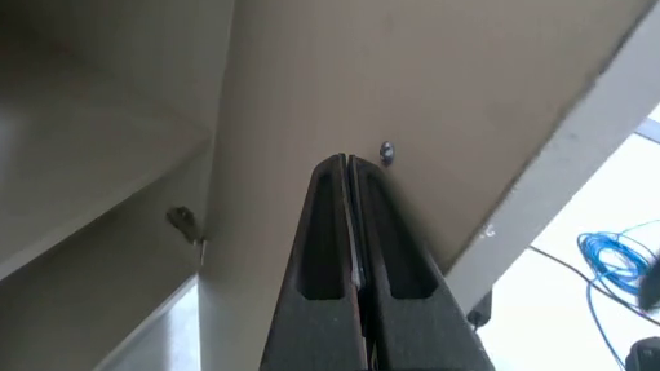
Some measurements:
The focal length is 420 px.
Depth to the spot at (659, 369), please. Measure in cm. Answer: about 38.9 cm
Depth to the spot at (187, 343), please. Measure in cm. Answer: about 68.8 cm
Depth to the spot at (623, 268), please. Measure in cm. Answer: about 112.4 cm
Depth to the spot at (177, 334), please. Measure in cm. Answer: about 69.2 cm
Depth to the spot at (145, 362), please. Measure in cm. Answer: about 64.2 cm
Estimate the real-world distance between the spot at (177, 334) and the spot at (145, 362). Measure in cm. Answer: about 6.7 cm
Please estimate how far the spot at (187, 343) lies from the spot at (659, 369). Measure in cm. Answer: about 62.3 cm
